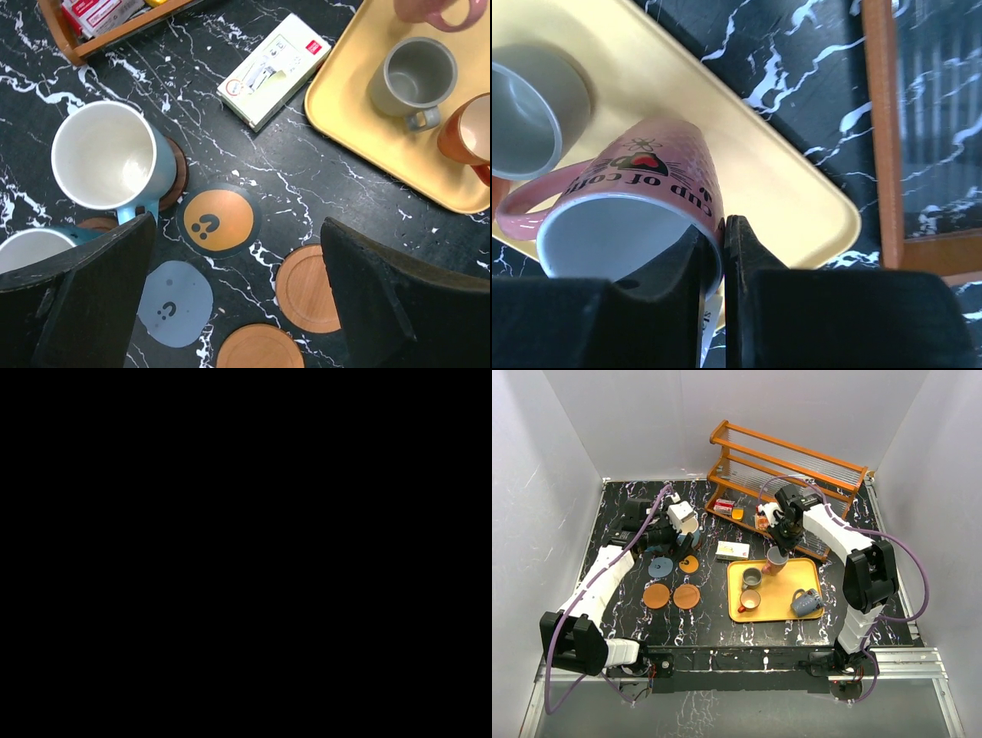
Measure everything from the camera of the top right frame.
I'd like to know which is nearer the camera: the pink cup located at column 627, row 190 or the wooden rack located at column 881, row 121. -> pink cup
So how far away from us is pixel column 717, row 348 in this picture (cm)? -> 36.1
The yellow tray located at column 745, row 172: more than 42 cm from the lens or not? Write 1 for yes and 0 for no. -> 0
Which of pixel column 669, row 116 and pixel column 888, row 321 is at the greater distance from the camera? -> pixel column 669, row 116
Which is closer to the camera if you compare pixel column 769, row 264 and pixel column 660, row 16? -> pixel column 769, row 264
Could you tell me how far apart the yellow tray located at column 745, row 172 and the pink cup located at column 627, row 190 really are (cm)? -> 13.1
Quick one: depth of pixel column 770, row 79 (cm)? -> 19.8
So how far is pixel column 966, row 6 from the wooden rack located at column 881, row 121 (cm)? -> 7.2
